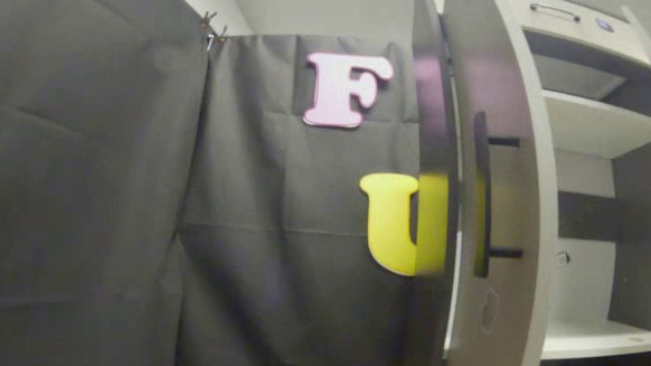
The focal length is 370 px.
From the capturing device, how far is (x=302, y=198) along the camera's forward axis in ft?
3.251

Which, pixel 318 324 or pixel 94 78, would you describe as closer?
pixel 94 78

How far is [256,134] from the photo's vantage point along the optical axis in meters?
1.080

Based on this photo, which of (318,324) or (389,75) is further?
(389,75)

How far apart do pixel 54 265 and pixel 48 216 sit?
4.29 inches

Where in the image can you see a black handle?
[486,195]

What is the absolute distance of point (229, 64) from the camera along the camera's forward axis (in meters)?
1.210

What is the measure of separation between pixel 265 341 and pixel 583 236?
884mm

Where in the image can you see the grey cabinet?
(571,206)

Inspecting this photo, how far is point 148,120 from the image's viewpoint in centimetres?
86.8

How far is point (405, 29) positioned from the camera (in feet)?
9.593

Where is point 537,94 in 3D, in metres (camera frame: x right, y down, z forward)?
(0.167, -0.086, 0.240)

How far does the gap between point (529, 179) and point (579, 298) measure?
0.688 metres

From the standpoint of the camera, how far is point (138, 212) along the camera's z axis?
0.787 meters

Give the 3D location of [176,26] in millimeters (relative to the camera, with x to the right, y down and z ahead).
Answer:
(-467, -625, 1029)

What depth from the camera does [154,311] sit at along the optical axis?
77.9 centimetres

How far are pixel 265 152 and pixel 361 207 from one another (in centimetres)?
33.8

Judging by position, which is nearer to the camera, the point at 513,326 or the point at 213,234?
the point at 513,326

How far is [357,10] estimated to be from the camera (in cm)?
276.5
